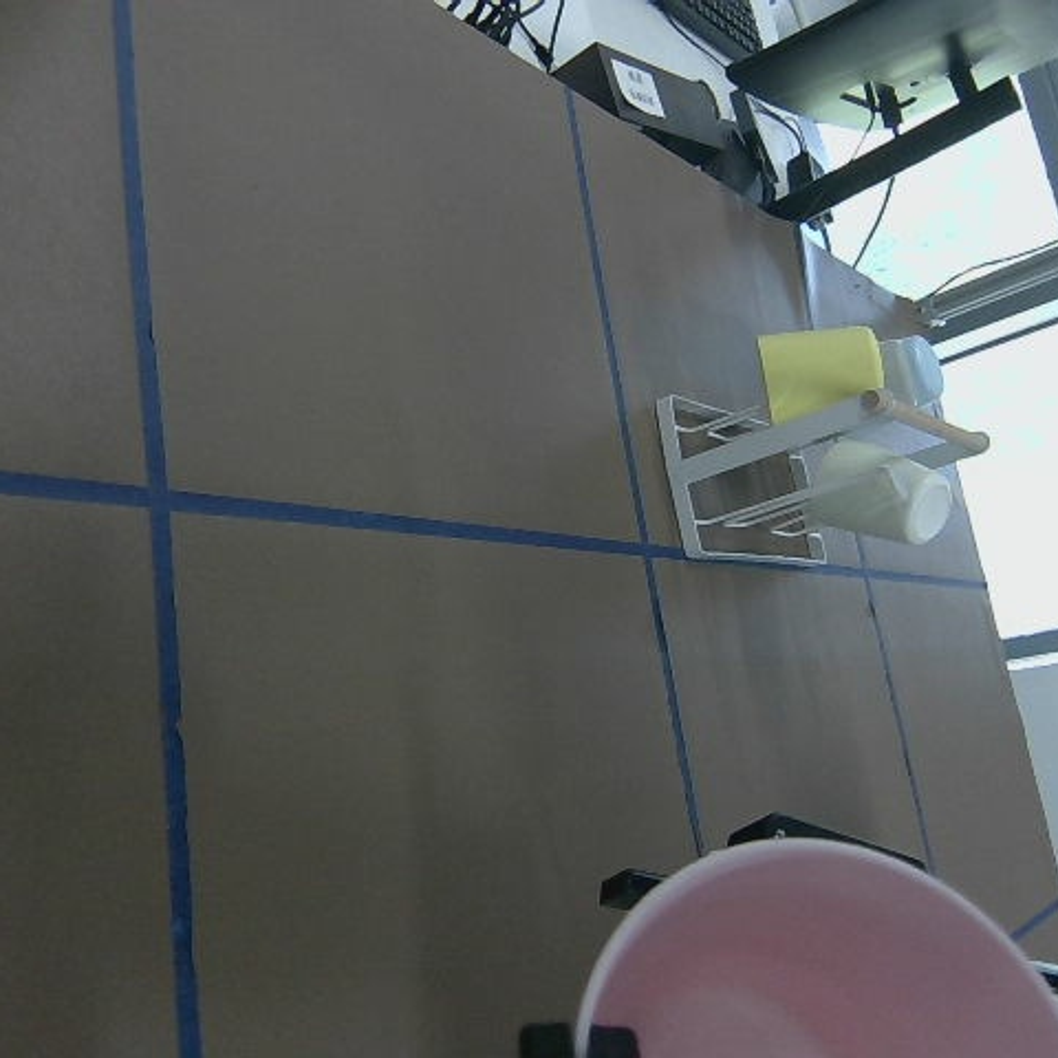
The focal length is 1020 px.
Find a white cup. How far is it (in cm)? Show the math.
Position in the image: (893, 497)
Opposite edges: (816, 476), (949, 510)
Apparent span = sqrt((949 - 816)^2 + (510 - 476)^2) = 137 px
Real span: about 10.0 cm
Distance from the camera = focal length * real span / apparent span = 1020 * 10.0 / 137 = 74.5 cm
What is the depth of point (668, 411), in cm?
81.9
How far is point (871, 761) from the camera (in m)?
0.952
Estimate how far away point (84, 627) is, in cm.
42.2
